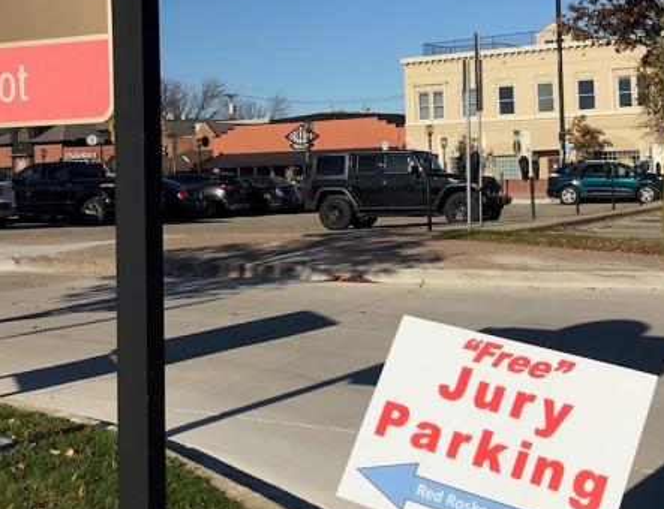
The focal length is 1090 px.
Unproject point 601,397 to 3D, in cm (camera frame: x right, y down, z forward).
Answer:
(77, 40, 321)

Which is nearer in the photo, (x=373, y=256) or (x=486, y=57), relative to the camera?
(x=373, y=256)

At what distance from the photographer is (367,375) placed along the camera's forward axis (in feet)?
26.4

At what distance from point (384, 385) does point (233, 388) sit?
13.9ft

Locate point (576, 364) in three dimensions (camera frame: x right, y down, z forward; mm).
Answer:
(715, 320, 3299)

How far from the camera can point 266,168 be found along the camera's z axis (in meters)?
66.1

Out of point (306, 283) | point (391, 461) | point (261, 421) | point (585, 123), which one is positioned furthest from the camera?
point (585, 123)

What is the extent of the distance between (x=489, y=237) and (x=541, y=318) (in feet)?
24.6

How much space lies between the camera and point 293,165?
61545mm

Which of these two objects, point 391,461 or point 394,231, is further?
point 394,231

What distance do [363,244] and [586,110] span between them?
44222mm

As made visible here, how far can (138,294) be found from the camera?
3.35 meters

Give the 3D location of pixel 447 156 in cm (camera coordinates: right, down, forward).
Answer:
(613, -528, 5841)

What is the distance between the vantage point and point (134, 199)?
131 inches

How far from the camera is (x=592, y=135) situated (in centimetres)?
5604

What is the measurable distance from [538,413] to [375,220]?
75.6ft

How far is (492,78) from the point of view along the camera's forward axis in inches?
2418

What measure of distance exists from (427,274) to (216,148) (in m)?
59.4

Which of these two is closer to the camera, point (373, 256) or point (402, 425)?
point (402, 425)

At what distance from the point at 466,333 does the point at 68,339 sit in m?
6.71

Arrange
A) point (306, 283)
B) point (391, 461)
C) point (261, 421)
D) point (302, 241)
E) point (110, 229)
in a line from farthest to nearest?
point (110, 229) > point (302, 241) > point (306, 283) > point (261, 421) > point (391, 461)

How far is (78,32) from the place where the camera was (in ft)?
11.9

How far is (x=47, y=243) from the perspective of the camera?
20220mm
